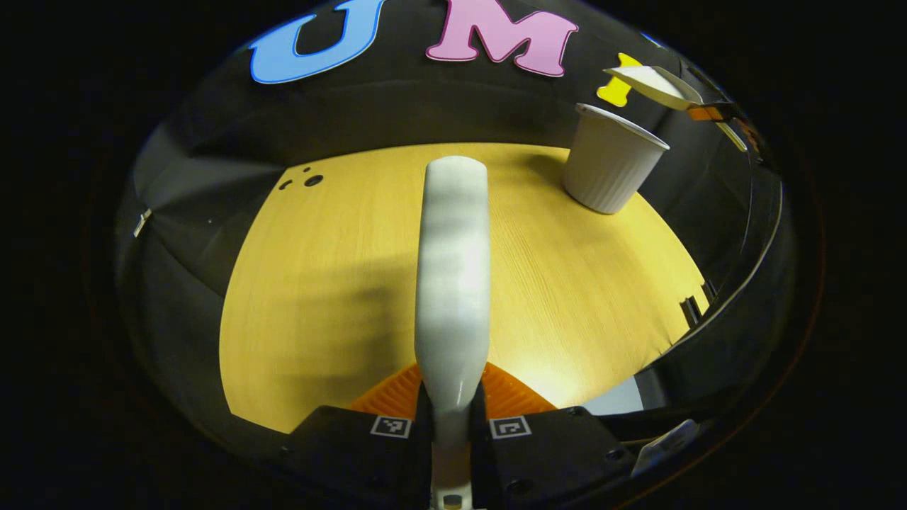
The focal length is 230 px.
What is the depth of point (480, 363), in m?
0.102
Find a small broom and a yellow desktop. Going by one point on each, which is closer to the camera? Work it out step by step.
Small broom: at (453, 270), depth: about 10.9 cm
Yellow desktop: at (340, 284), depth: about 30.0 cm
Comparison: 10.9 < 30.0
Closer to the camera: small broom
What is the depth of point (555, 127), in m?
0.541
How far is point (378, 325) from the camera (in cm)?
26.7
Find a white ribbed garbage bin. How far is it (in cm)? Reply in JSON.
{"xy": [611, 168], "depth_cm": 33.2}
